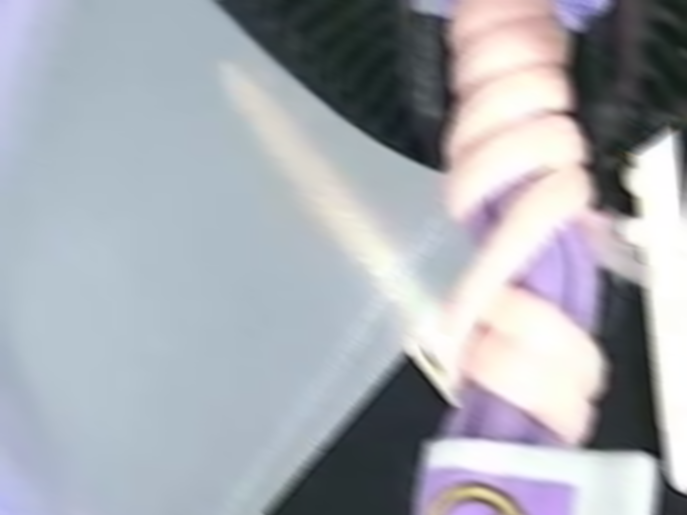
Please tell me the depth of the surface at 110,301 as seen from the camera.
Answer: 29.1 centimeters
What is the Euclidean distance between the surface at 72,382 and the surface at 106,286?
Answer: 2.9 centimeters
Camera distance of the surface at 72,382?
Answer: 29.1 centimeters
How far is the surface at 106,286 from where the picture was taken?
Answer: 29.2 centimeters
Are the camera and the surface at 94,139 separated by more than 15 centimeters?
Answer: yep
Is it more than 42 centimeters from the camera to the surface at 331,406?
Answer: nope
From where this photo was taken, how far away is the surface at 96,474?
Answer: 28.8 centimeters
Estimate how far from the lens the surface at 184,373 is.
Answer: 28.5 centimeters
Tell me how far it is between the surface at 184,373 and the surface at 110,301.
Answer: 3.0 centimeters
